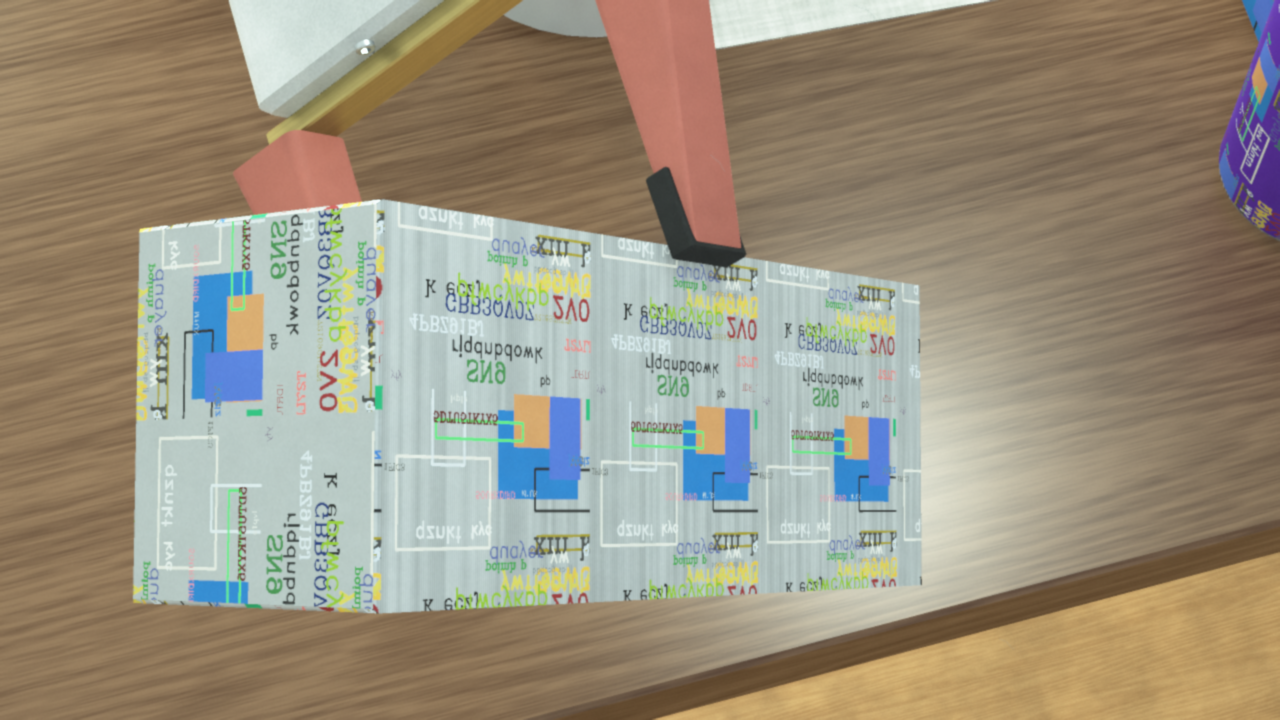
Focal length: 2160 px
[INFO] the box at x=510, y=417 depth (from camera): 0.42 metres
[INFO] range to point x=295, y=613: 0.75 metres
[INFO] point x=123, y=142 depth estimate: 0.85 metres
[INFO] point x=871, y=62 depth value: 0.86 metres
